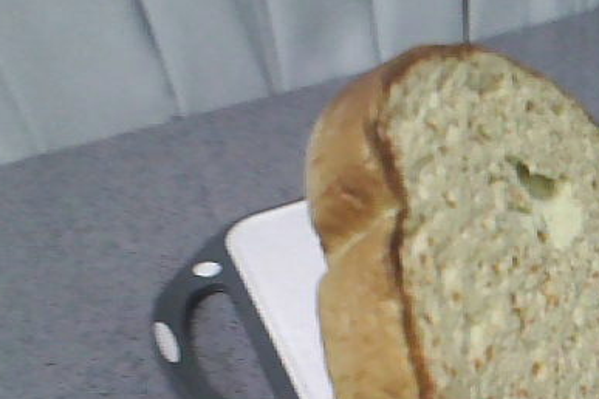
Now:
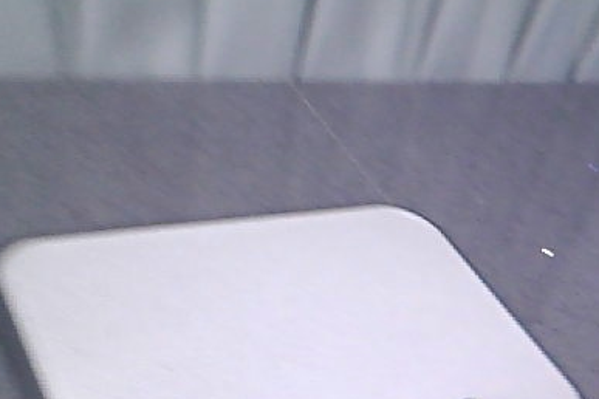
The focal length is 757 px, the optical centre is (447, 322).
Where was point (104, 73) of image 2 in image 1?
[302, 82]
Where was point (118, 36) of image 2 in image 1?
[306, 45]
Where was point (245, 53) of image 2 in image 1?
[416, 31]
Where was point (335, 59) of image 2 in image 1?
[502, 13]
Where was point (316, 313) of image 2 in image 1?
hidden
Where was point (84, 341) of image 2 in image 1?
[293, 283]
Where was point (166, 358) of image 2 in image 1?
hidden
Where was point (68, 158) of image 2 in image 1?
[278, 153]
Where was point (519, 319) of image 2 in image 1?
out of view
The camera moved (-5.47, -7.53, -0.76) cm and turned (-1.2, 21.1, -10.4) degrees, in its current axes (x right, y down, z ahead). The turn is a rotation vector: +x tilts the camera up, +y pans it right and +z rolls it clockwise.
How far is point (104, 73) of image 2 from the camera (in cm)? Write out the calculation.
Match in image 1: (302, 82)
Lens distortion: small
With the camera's turn undone = (302, 82) rotated by (1.2, -21.1, 10.4) degrees = (33, -25)
Parallax in y = -25 - 73 = -98 px
Pixels from centre = -25 - 322 = -347 px
Depth = (focal length * move down - pixels from centre * move ahead) / parallax = (757 * (-7.53) - (-347) * (-0.76)) / (-98) = (-5700.21 - 263.72) / (-98) = -5963.93 / (-98) = 60.9 cm
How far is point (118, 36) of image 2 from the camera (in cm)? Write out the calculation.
Match in image 1: (306, 45)
Lens distortion: small
With the camera's turn undone = (306, 45) rotated by (1.2, -21.1, 10.4) degrees = (46, -65)
Parallax in y = -65 - 36 = -101 px
Pixels from centre = -65 - 322 = -387 px
Depth = (focal length * move down - pixels from centre * move ahead) / parallax = (757 * (-7.53) - (-387) * (-0.76)) / (-101) = (-5700.21 - 294.12) / (-101) = -5994.33 / (-101) = 59.3 cm
